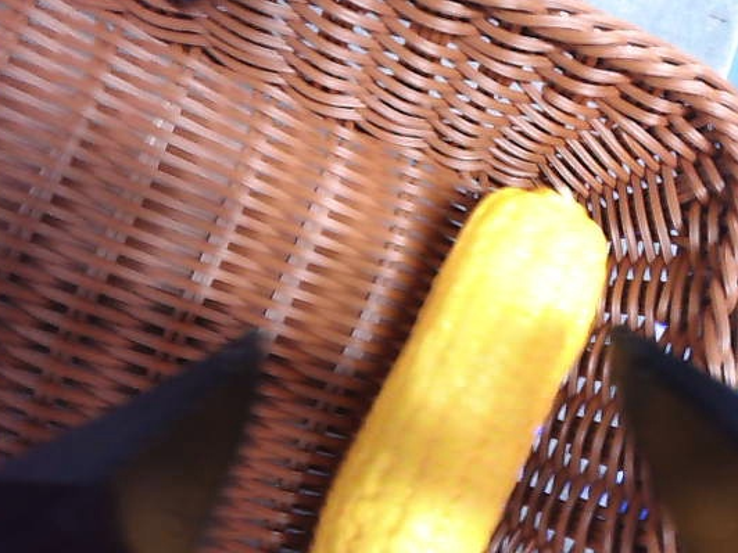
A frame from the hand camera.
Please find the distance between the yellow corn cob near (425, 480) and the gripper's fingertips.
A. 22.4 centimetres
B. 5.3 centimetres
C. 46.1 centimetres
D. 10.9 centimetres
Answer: B
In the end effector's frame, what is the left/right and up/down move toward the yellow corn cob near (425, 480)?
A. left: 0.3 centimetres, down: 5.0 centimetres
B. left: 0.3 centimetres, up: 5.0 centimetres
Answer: A
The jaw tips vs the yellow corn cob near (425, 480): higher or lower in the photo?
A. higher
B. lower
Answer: A
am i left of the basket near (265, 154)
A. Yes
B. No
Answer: B
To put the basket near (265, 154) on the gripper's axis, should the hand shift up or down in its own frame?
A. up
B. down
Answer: A
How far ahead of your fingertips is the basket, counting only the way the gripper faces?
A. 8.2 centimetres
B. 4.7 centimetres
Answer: A
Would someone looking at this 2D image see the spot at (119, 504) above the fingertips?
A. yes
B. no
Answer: B
